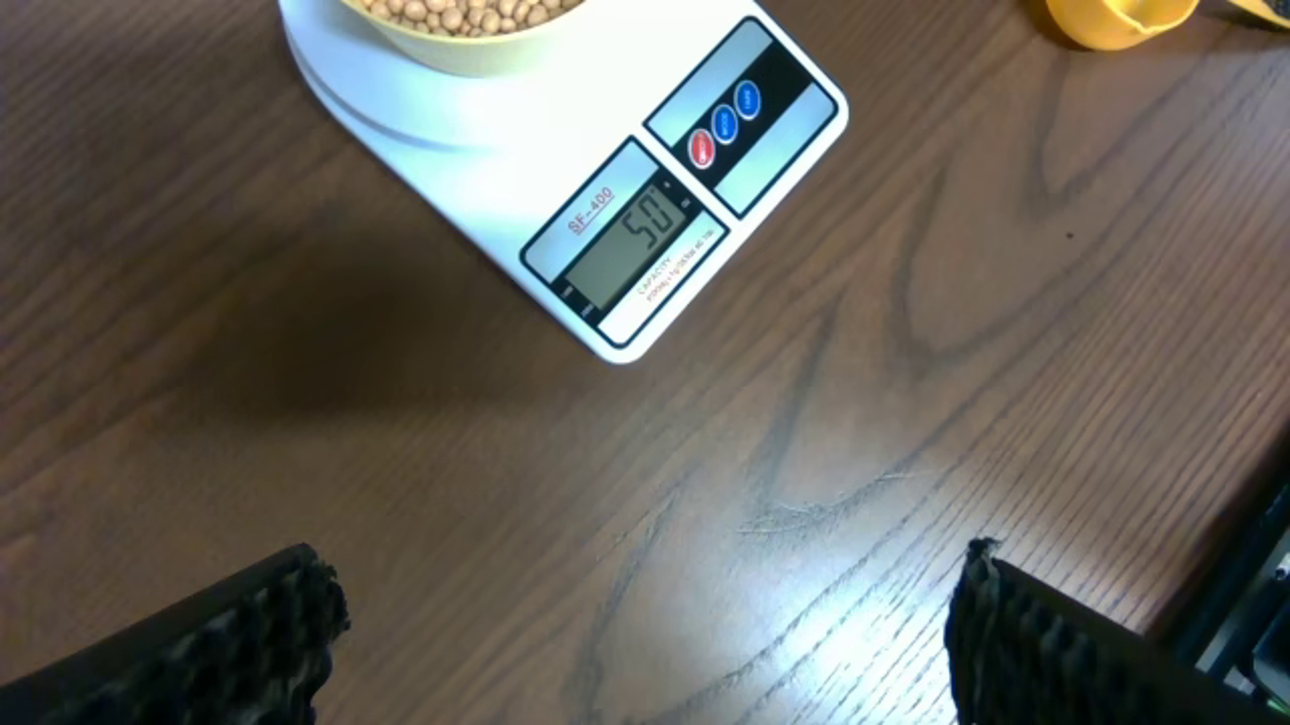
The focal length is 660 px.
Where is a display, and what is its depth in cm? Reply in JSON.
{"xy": [633, 240], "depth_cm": 26.1}
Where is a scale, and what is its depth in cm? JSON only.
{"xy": [607, 162], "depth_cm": 26.0}
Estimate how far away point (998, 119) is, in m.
0.300
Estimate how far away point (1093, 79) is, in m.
0.305
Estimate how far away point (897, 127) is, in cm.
29.5
